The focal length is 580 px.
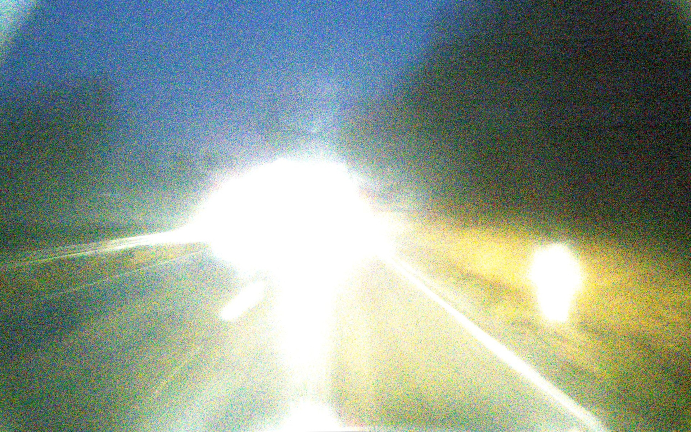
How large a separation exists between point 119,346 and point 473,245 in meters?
12.5

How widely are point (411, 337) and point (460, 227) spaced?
1601 centimetres

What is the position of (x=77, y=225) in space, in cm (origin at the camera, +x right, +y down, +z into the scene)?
(-1287, 58, 2730)

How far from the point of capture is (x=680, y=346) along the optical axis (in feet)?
19.6

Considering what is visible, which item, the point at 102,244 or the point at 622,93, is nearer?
the point at 102,244

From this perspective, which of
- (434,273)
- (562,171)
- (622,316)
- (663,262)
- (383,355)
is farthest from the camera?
(562,171)

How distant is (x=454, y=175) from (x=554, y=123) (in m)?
14.1

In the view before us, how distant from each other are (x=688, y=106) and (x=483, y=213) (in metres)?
9.24

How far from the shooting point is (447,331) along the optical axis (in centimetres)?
782

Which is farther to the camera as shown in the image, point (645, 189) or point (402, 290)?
point (645, 189)

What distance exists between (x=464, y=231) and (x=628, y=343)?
14746mm

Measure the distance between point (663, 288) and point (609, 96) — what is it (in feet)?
41.0

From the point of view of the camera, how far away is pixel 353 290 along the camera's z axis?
1165 cm

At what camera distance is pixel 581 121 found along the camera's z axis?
16716 mm

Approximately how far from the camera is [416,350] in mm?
6598

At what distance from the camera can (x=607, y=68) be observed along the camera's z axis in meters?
16.9

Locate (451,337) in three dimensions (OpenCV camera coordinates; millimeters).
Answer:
(1257, 1482, 7247)

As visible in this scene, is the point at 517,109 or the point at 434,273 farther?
the point at 517,109

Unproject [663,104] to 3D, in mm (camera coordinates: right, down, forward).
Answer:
(9894, -3243, 18415)

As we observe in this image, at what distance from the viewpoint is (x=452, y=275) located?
12.4 meters

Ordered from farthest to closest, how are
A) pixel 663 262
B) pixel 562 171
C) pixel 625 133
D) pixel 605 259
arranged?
pixel 562 171 → pixel 625 133 → pixel 605 259 → pixel 663 262

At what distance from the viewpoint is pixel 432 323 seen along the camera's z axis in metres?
8.28

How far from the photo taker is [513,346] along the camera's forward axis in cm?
693
